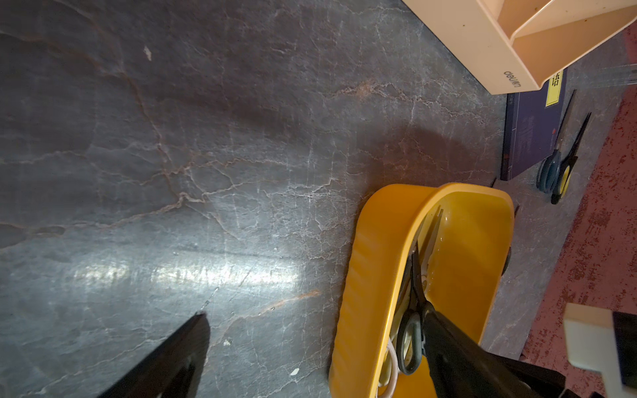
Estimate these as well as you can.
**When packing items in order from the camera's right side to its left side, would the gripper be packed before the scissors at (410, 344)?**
no

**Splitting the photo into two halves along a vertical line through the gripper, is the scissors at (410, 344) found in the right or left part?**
right

